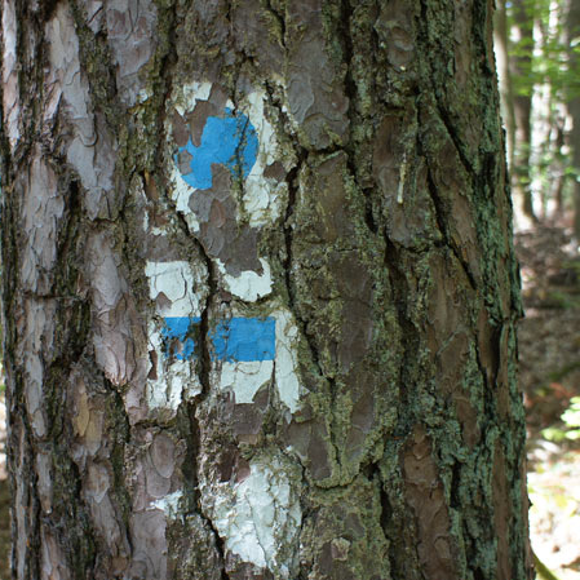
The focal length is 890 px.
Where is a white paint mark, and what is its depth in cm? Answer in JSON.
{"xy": [256, 182], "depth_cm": 63.6}
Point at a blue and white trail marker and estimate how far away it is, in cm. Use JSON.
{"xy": [224, 339], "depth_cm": 64.2}
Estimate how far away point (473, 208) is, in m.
0.682
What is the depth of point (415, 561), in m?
0.663
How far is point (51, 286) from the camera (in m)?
0.687
